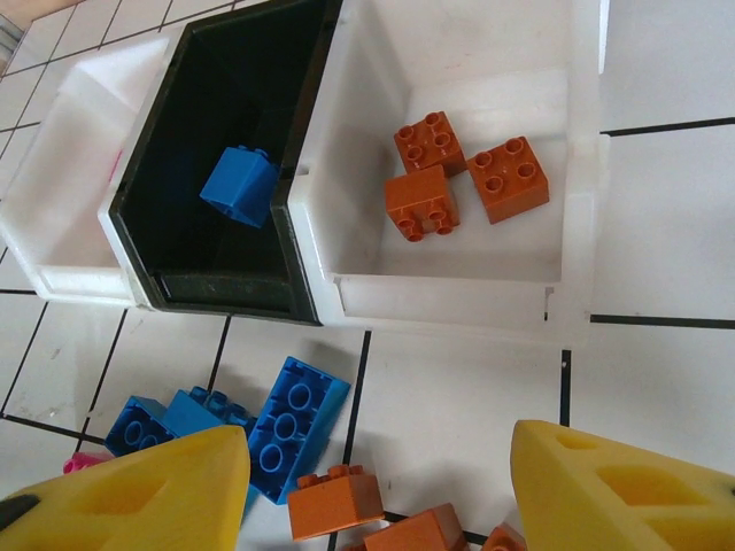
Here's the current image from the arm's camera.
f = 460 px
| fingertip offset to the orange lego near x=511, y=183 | Right 68 mm, up 16 mm, forward 152 mm |
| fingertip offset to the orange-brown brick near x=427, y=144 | Right 31 mm, up 28 mm, forward 190 mm |
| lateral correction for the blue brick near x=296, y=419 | Left |
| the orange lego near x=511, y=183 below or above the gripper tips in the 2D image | Above |
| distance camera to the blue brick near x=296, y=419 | 221 mm |
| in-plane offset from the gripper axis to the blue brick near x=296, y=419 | Left 37 mm, down 87 mm |
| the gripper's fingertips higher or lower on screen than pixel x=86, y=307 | Lower |
